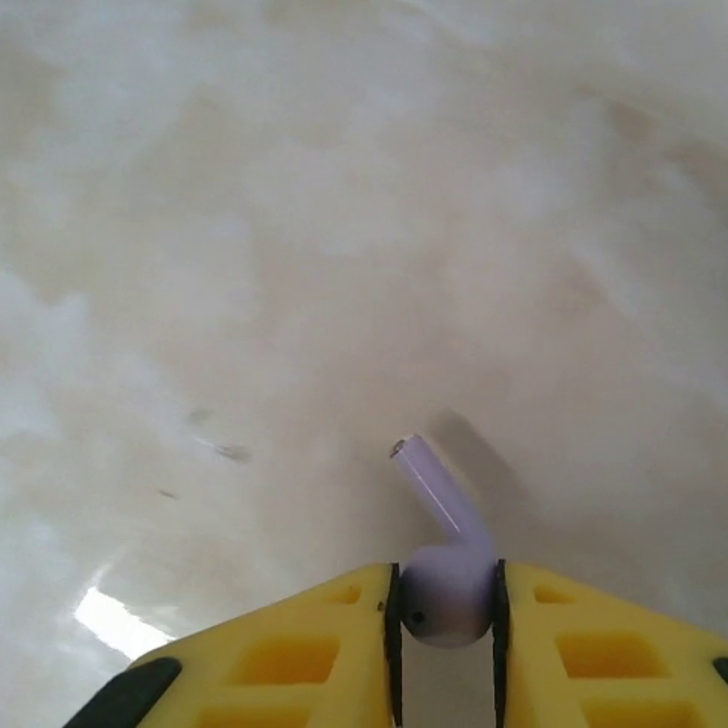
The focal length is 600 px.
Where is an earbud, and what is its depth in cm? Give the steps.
Pixel: (448, 577)
Edge pixels: (441, 463), (453, 646)
Size in pixels = √((453 - 441)² + (646 - 463)²) = 183 px
Real size ≈ 3.0 cm
Depth = focal length · real size / size in pixels = 600 · 3.0 / 183 = 9.8 cm
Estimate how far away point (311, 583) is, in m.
0.108
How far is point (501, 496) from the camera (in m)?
0.110
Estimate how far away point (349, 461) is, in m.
0.112
